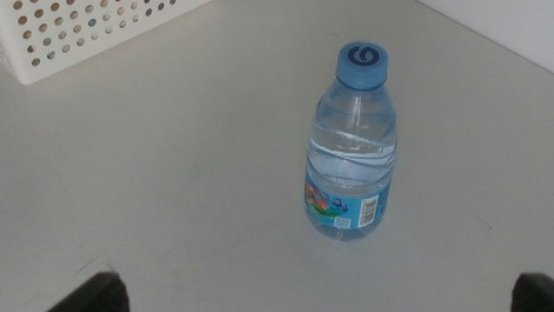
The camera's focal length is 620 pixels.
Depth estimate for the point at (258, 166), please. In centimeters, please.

Approximately 54.6 centimeters.

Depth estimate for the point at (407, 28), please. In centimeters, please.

Approximately 68.3 centimeters.

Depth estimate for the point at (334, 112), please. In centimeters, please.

Approximately 40.0 centimeters.

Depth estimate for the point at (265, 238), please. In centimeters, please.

Approximately 49.5 centimeters.

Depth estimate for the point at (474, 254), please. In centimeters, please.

Approximately 48.5 centimeters.

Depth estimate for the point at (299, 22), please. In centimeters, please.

Approximately 68.7 centimeters.

